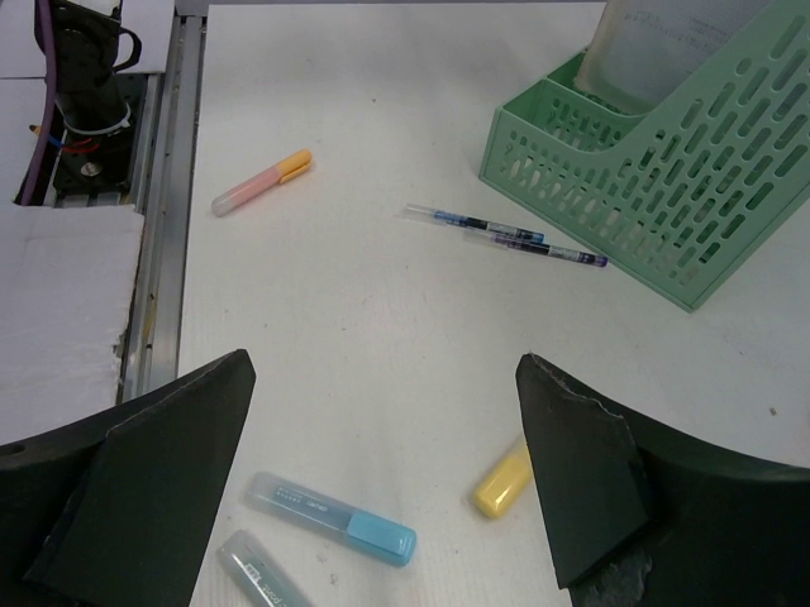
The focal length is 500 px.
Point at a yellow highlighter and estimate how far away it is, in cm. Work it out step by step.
Pixel: (508, 479)
Edge pixels: (495, 468), (521, 491)
Size in pixels = √((521 - 495)² + (491 - 468)²) = 35 px
Actual size ≈ 2.4 cm
Depth = focal length × actual size / size in pixels = 500 × 2.4 / 35 = 34.3 cm
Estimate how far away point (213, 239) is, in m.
0.464
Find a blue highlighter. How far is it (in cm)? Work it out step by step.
Pixel: (375, 536)
Edge pixels: (250, 486), (413, 551)
Size in pixels = √((413 - 250)² + (551 - 486)²) = 175 px
Actual size ≈ 12.0 cm
Depth = focal length × actual size / size in pixels = 500 × 12.0 / 175 = 34.3 cm
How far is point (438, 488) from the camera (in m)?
0.353
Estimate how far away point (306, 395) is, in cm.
38.5
